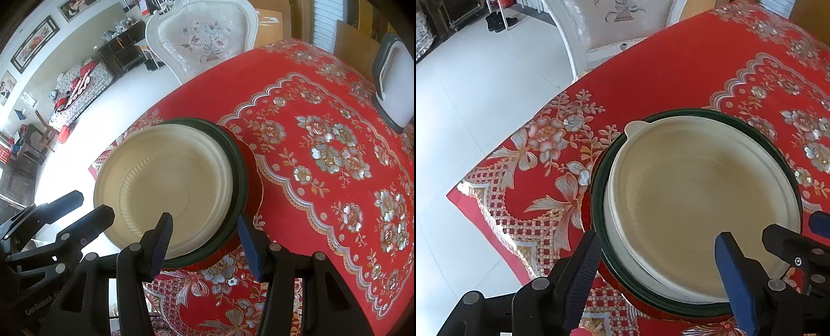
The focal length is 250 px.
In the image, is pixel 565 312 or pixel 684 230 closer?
pixel 565 312

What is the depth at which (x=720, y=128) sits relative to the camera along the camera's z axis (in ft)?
0.632

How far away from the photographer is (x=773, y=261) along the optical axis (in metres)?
0.155

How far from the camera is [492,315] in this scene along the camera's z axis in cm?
6.9

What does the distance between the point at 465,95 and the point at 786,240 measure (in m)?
1.937

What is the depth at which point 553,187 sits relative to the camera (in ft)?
0.887

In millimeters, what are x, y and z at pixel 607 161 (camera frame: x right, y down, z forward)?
(-12, -5, 194)

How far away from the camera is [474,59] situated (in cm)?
170.3

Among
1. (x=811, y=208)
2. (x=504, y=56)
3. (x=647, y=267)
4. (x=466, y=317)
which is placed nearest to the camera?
(x=466, y=317)

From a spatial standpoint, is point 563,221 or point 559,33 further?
point 559,33

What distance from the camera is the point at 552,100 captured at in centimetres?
33.7

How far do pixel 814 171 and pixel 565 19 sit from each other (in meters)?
0.702

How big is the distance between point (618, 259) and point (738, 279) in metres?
0.097

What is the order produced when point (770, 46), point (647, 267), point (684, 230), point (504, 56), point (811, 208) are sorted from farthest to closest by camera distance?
point (504, 56) → point (770, 46) → point (811, 208) → point (684, 230) → point (647, 267)

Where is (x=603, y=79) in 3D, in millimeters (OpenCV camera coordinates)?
(-31, -133, 355)

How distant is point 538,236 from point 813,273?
241 millimetres

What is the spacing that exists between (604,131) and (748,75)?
10.25 inches

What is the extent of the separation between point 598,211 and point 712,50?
372 mm

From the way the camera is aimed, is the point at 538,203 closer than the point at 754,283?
No

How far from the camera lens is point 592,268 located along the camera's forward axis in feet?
0.342

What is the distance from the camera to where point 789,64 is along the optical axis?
0.381 meters

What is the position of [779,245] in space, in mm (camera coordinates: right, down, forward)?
(92, 46, 121)

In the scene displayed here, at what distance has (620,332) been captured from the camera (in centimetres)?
19.5
